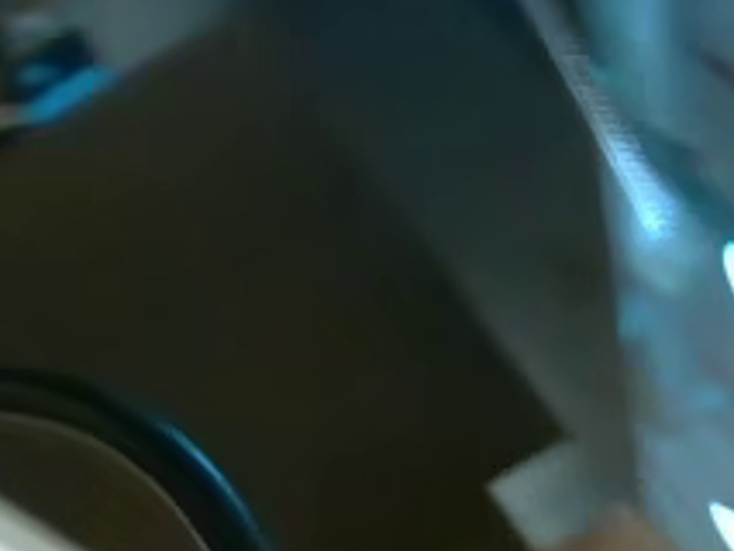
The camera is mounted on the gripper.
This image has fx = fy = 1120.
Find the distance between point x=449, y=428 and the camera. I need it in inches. Around 41.7 inches.
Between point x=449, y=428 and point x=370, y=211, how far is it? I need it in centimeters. Around 33.4 centimeters.
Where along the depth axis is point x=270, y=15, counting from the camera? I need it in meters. Around 0.642 meters.
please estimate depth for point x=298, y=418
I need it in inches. Around 36.0 inches.
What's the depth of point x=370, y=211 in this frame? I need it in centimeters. Around 79.5 centimeters.
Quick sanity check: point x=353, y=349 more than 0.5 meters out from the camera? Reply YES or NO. YES.
